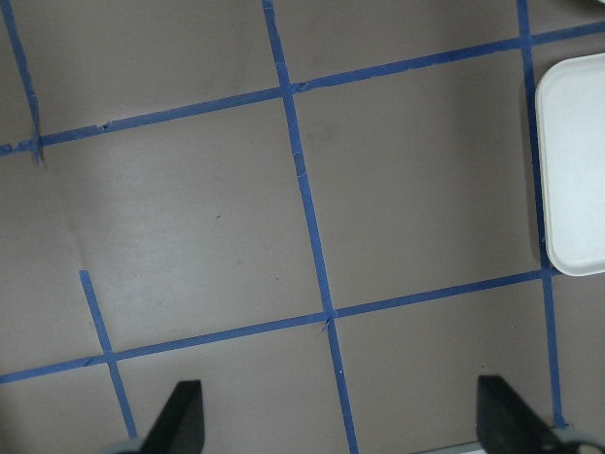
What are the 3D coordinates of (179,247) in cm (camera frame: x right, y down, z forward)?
(-12.9, 2.1, 47.3)

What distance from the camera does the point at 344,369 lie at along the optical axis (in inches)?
19.92

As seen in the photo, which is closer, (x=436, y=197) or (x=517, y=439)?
(x=517, y=439)

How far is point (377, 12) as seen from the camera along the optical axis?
430 mm

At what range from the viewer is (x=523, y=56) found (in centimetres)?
44.0

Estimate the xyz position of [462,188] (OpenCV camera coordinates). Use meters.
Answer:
(0.165, -0.040, 0.466)

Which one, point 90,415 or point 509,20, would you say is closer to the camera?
point 509,20

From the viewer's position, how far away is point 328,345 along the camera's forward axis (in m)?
0.499

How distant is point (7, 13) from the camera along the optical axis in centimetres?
42.3

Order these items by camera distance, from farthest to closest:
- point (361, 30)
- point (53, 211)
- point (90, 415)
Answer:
point (90, 415) → point (53, 211) → point (361, 30)

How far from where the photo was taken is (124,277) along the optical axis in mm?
479

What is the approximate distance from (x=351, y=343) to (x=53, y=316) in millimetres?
325

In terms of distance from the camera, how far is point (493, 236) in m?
0.477

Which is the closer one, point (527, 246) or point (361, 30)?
point (361, 30)

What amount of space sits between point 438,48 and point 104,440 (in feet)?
1.832

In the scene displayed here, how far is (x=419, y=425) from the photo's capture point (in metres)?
0.522

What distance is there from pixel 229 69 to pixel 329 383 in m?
0.351

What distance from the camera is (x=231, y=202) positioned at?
1.525ft

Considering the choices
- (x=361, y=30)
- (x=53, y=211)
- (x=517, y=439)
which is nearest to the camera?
(x=517, y=439)

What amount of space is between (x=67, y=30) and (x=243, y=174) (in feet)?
0.698

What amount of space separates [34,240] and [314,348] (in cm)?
31.6

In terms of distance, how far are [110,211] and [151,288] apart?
0.091m

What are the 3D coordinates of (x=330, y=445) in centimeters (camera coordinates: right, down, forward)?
(3.2, 25.4, 52.6)
